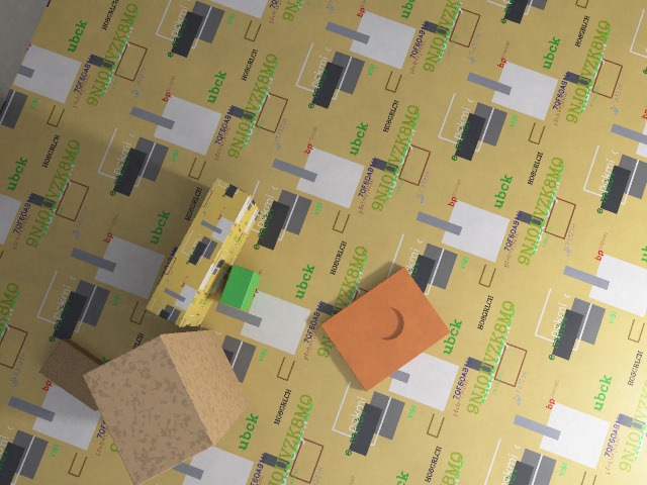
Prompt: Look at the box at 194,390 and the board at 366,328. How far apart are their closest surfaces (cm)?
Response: 11

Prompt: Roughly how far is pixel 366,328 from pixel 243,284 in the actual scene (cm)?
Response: 15

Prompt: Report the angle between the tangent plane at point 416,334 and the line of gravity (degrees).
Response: 90

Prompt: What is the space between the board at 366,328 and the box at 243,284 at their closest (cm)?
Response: 8

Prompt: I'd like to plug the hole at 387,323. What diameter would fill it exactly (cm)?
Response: 4

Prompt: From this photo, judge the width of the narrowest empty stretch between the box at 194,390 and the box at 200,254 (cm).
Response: 1

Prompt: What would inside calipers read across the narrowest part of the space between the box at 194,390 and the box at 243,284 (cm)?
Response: 3

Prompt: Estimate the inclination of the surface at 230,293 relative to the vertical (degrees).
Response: 90

